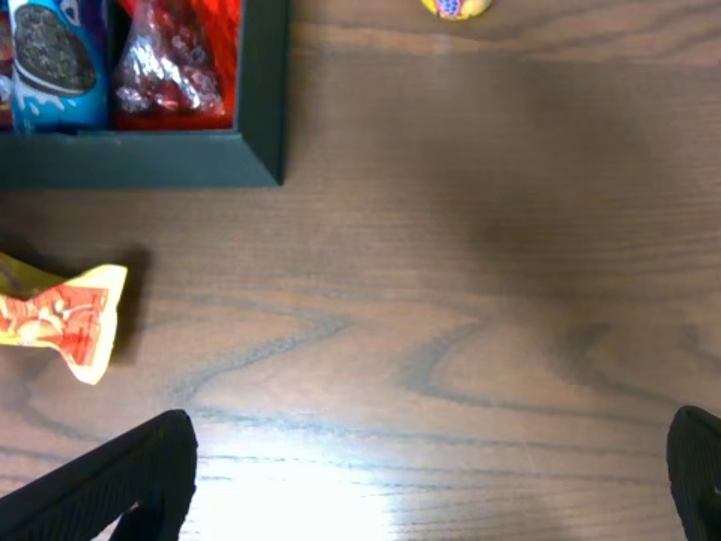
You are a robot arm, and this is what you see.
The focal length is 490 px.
Determine whether the yellow biscuit packet at 17,307 or the box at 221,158 is closer to the gripper's fingertip. -> box
the blue mint packet at 60,27 less than 36 cm from the end effector fingertips
(Y/N) -> Y.
